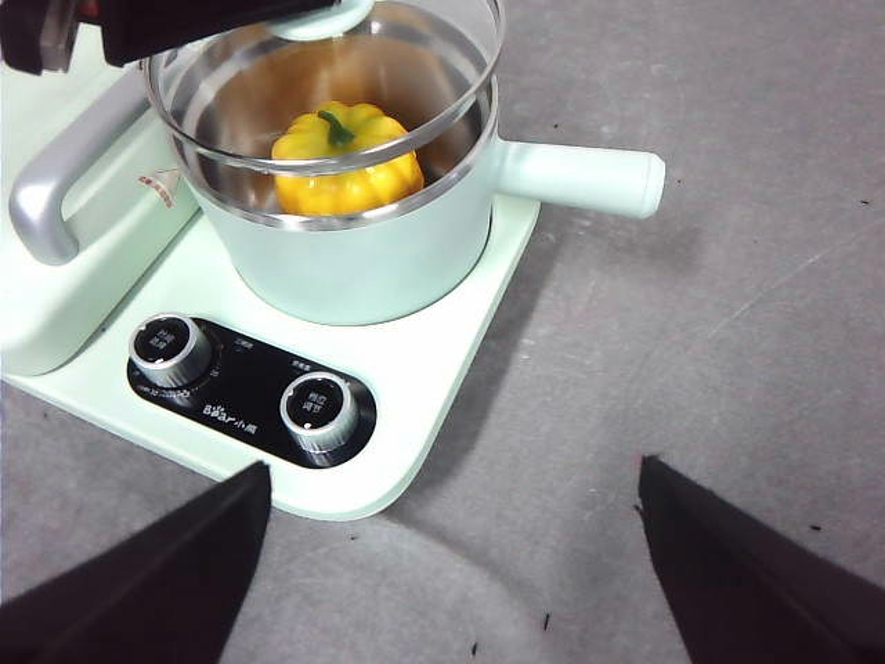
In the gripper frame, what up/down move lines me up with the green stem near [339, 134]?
up: 4.9cm
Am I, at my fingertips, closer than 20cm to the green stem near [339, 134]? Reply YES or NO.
NO
